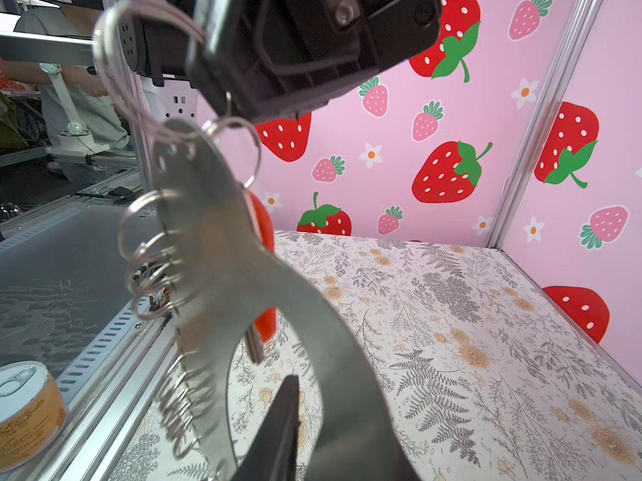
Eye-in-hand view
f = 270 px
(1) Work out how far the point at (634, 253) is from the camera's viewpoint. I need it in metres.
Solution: 0.472 m
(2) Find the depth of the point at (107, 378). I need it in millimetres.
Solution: 375 mm
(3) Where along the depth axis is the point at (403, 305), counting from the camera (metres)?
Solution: 0.548 m
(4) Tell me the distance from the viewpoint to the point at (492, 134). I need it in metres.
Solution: 0.708 m
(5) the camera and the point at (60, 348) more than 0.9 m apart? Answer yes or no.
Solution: no
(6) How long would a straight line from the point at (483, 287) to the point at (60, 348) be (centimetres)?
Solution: 77.9 cm
